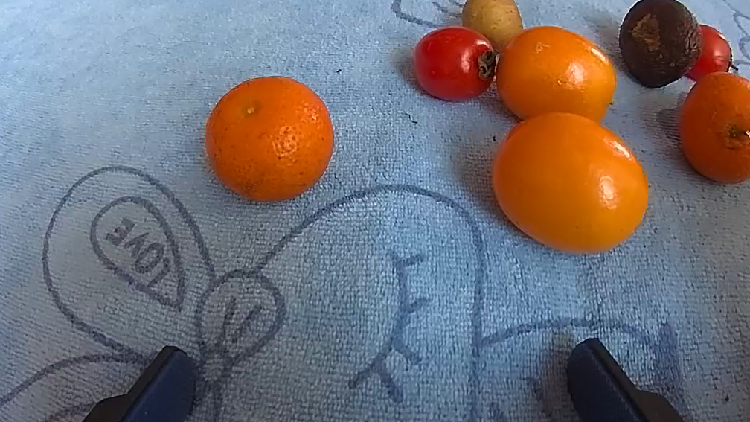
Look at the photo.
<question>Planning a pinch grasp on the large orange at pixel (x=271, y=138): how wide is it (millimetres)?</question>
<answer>My estimate is 37 millimetres.</answer>
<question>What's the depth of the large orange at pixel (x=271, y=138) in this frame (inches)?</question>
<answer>Approximately 4.8 inches.</answer>
